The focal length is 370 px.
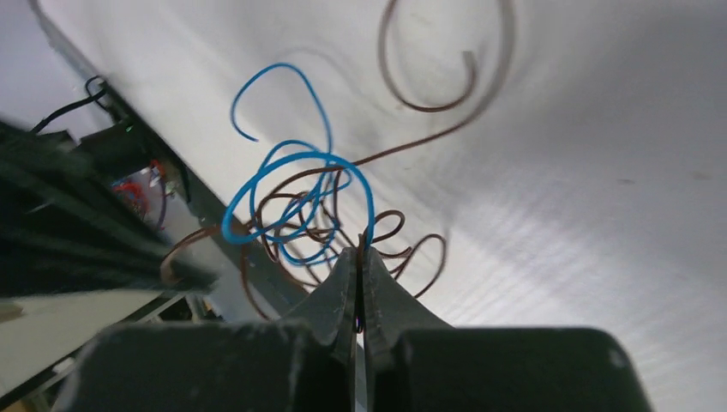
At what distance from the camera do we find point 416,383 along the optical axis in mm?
31

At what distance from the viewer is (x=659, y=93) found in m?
0.094

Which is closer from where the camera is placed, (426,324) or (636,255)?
(426,324)

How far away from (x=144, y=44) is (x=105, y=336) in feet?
1.201

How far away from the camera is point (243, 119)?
0.262 meters

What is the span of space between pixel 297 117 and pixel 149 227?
0.096m

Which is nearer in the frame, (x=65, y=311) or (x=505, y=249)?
(x=505, y=249)

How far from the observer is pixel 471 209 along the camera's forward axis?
0.158m

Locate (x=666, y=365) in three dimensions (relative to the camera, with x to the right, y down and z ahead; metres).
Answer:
(0.109, 0.056, 0.132)

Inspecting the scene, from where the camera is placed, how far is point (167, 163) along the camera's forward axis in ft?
1.463

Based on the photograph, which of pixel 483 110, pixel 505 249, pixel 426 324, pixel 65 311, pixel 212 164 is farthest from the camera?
pixel 65 311

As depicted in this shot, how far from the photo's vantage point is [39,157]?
152mm

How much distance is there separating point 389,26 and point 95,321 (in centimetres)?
300.0

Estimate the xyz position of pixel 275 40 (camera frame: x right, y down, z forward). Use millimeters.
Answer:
(-46, -87, 191)

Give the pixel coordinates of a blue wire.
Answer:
[283,162]

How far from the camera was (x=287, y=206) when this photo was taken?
28.1cm

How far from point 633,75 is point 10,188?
8.04 inches

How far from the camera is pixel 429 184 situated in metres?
0.167
